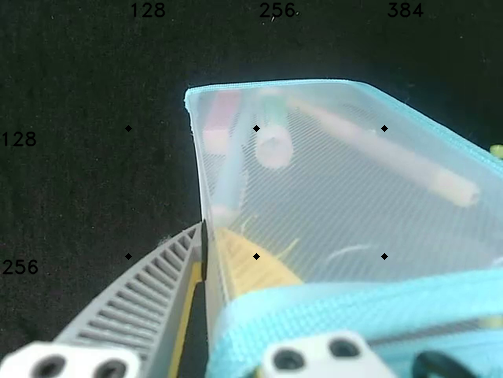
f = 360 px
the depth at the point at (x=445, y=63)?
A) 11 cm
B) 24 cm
B)

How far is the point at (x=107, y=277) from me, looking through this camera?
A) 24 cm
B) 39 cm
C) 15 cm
A)

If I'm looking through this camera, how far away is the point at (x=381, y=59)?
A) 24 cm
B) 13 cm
A)

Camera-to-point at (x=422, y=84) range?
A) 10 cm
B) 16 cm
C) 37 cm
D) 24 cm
D)

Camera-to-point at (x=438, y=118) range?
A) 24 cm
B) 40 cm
A)

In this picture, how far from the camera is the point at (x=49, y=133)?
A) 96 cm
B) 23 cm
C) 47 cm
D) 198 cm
B)

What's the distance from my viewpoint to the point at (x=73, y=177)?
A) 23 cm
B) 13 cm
A)

